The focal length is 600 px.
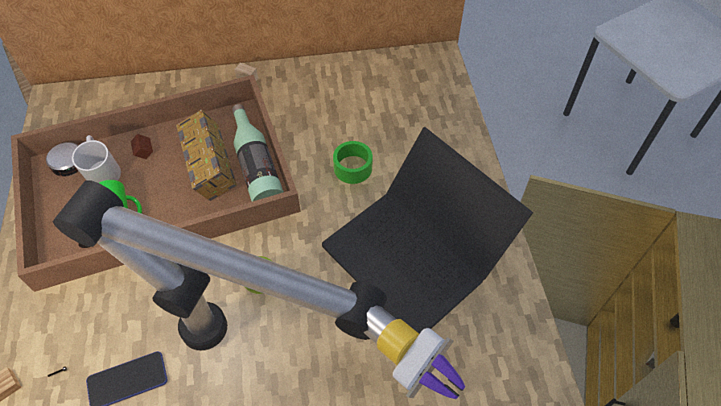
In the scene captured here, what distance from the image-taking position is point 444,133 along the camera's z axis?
154.0 centimetres

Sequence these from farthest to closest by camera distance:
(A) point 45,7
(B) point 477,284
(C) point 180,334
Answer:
(A) point 45,7, (B) point 477,284, (C) point 180,334

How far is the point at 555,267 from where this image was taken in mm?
1859

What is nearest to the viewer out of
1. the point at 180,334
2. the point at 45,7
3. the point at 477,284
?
the point at 180,334

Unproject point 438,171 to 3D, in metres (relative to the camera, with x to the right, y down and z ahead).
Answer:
(0.171, -0.068, 1.325)

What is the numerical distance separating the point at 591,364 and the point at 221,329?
135.0cm

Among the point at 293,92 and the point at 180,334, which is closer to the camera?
the point at 180,334

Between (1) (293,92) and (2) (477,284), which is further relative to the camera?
(1) (293,92)

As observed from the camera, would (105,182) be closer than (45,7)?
Yes

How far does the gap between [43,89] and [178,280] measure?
913mm

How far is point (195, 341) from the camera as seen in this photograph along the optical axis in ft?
3.922

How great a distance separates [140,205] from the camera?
4.617 ft

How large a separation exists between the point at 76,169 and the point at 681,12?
87.56 inches

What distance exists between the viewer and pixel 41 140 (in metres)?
1.470

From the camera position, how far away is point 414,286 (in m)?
1.286

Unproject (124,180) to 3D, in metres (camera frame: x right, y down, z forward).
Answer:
(-0.573, -0.056, 1.458)

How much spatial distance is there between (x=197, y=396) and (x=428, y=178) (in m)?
0.661

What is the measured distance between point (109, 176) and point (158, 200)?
4.84 inches

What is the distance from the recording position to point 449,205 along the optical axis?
131.9 cm

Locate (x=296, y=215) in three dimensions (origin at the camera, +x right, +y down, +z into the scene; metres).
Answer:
(-0.149, 0.029, 1.402)

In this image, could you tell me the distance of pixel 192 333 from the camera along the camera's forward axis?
1199 millimetres

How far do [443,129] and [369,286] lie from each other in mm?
608

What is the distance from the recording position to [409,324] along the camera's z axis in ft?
4.060
